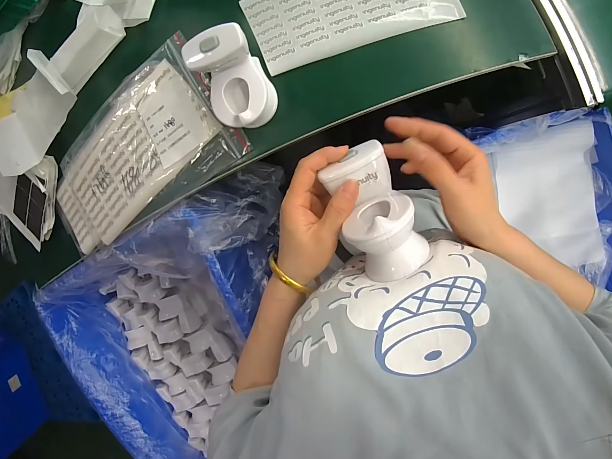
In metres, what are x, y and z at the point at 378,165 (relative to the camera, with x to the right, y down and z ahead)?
(0.067, -0.059, 0.296)

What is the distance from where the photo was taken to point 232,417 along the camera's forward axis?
0.891 feet

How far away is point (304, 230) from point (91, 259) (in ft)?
1.344

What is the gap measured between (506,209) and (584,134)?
0.368 m

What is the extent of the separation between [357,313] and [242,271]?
263 mm

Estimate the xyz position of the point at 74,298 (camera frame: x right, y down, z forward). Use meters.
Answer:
(-0.554, 0.157, 0.626)

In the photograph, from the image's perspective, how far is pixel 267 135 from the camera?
0.382 metres

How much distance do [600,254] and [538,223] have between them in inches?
9.43

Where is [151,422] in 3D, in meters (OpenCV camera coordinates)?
(-0.410, 0.498, 0.681)

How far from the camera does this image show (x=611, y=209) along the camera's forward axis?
2.189 feet

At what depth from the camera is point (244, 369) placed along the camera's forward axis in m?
0.368

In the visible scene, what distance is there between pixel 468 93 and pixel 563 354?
43.48 inches

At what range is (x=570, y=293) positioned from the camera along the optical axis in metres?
0.258

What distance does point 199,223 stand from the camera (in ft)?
1.398

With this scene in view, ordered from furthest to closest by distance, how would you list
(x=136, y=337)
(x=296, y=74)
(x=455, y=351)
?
(x=136, y=337), (x=296, y=74), (x=455, y=351)

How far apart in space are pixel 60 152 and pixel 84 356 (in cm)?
47.9

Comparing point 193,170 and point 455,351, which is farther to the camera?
point 193,170

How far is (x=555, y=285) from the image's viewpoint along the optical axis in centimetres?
26.1

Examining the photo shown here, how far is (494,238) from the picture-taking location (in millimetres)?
262

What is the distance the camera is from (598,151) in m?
0.671

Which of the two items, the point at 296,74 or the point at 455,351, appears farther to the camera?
the point at 296,74

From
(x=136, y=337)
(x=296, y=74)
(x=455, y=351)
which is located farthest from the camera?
(x=136, y=337)
